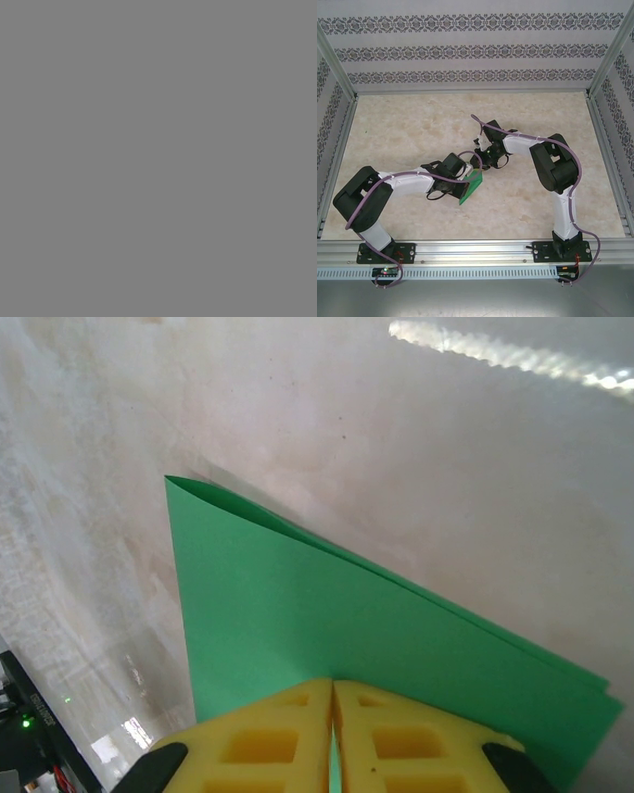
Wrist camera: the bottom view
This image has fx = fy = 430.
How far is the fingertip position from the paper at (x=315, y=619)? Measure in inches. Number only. 0.8
